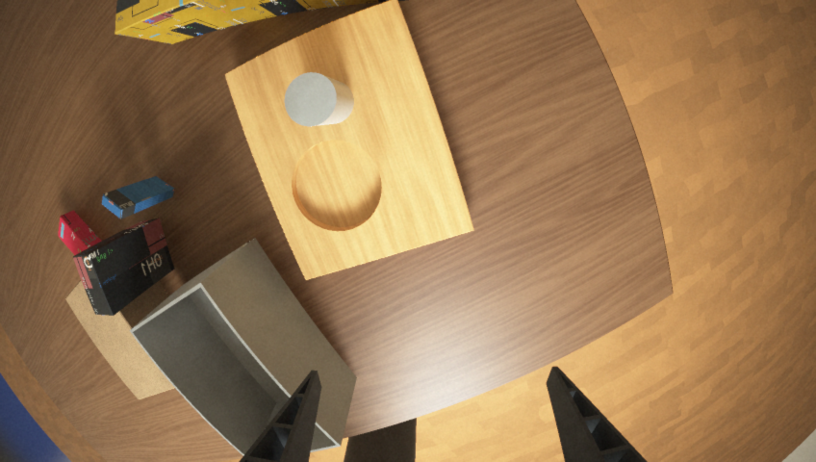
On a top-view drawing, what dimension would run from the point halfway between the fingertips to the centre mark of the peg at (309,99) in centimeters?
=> 13
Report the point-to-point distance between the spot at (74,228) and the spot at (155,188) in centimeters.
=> 13
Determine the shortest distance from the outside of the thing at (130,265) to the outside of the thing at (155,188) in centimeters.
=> 2
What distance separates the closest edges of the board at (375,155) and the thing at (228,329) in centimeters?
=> 3
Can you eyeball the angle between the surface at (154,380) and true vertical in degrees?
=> 90
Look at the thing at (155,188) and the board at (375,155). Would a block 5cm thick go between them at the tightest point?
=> Yes.
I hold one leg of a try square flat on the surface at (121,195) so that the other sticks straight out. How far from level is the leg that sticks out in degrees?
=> 0
